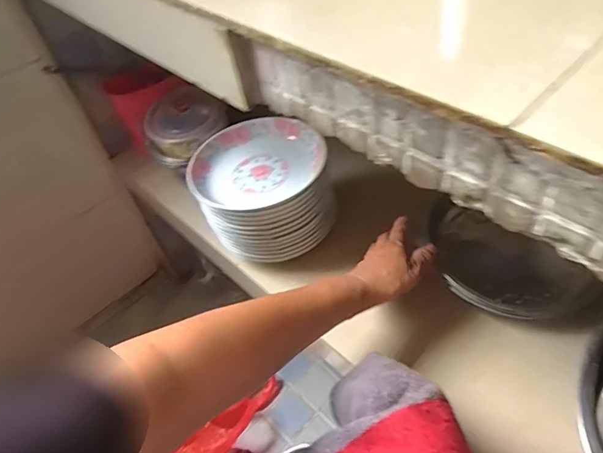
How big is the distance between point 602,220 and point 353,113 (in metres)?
0.147

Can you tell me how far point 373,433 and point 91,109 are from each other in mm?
747

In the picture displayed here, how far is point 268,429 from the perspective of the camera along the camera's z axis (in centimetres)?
87.2

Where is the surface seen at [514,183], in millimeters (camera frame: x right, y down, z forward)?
(101, -20, 205)

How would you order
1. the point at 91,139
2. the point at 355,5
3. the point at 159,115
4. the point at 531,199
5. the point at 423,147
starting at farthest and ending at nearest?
1. the point at 91,139
2. the point at 159,115
3. the point at 355,5
4. the point at 423,147
5. the point at 531,199

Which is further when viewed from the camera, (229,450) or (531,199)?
(229,450)

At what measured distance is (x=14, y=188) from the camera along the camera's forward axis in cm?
101.9

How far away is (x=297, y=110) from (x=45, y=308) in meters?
1.075

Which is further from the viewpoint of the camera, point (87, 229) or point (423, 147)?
point (87, 229)

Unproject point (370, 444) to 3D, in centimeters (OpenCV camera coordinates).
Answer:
(5.1, 15.9, 32.6)

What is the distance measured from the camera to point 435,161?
0.786 ft

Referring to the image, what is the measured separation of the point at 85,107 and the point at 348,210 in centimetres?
50.1

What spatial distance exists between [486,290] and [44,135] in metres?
0.837

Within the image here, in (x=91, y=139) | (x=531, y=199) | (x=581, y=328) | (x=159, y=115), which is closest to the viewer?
(x=531, y=199)

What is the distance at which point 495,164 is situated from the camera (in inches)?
8.28

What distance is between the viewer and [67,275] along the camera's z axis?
44.35 inches

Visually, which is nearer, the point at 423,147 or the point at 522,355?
the point at 423,147

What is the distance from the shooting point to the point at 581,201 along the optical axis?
18.5cm

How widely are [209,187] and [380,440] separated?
1.274ft

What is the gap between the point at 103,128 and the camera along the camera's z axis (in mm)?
866

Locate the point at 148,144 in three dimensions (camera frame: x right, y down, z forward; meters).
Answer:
(-0.246, -0.134, 0.768)

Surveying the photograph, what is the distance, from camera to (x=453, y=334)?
520 mm

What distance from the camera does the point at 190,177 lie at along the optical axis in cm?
57.4
